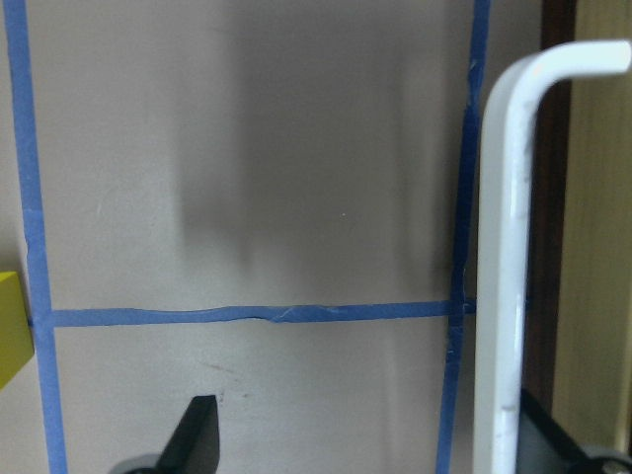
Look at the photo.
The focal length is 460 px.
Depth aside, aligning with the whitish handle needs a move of 5.3 centimetres right and 10.6 centimetres up.
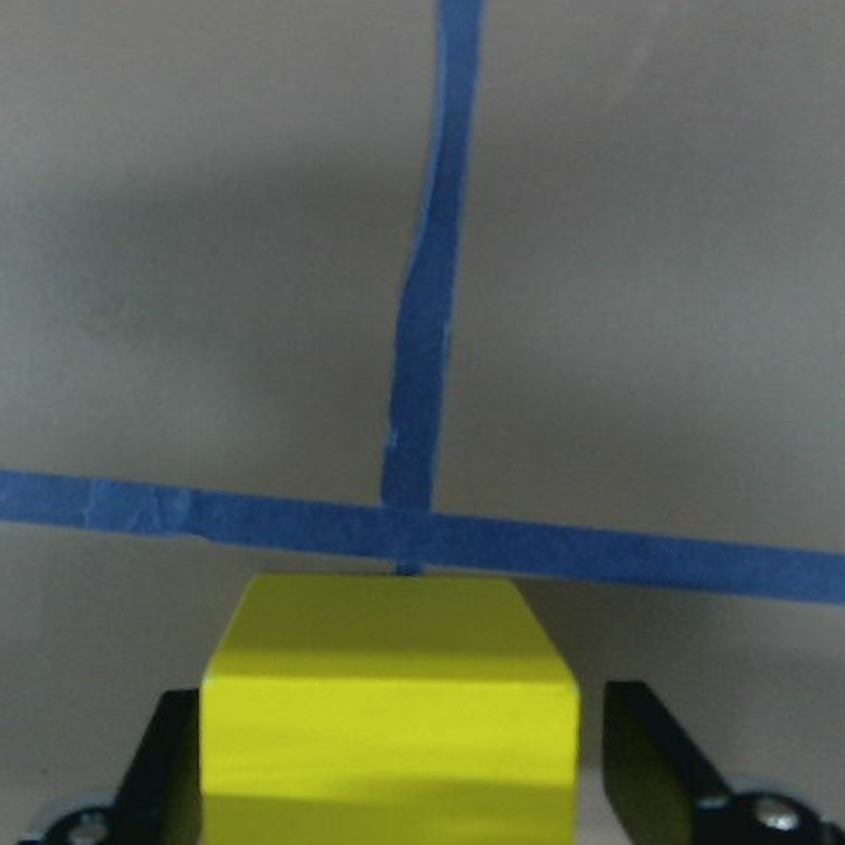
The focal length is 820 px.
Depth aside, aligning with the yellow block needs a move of 0.6 centimetres left and 2.7 centimetres up.
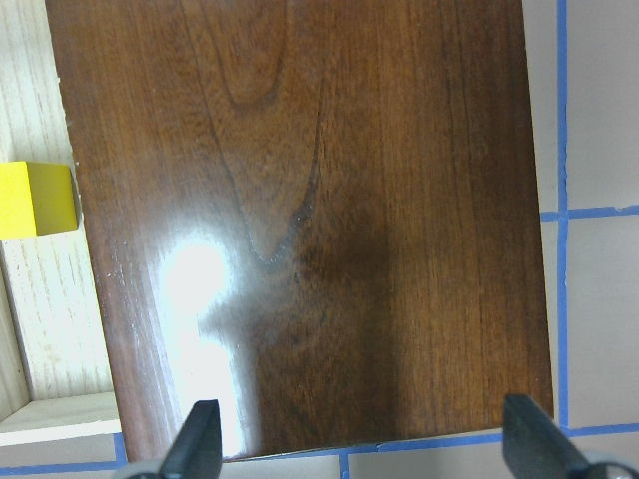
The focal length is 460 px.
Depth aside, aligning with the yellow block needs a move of 20.2 centimetres left and 7.4 centimetres up.
